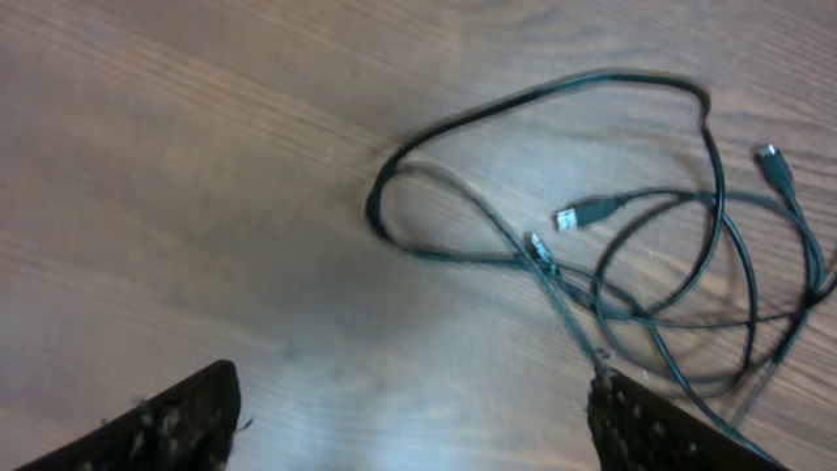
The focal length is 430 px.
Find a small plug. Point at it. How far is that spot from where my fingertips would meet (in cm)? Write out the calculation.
Where the fingertips would meet: pixel (415, 386), depth ≈ 9.5 cm
Small plug: pixel (591, 209), depth ≈ 29.4 cm
Forward = object depth - fingertip depth = 29.4 - 9.5 = 19.9 cm
Right of the fingertips ≈ 12.0 cm
Down from the fingertips ≈ -5.2 cm
Total distance = √(forward² + right² + down²) = √(19.9² + 12.0² + (-5.2)²) = 23.8 cm
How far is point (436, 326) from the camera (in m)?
0.304
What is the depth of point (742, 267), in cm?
29.6
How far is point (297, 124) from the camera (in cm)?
29.1
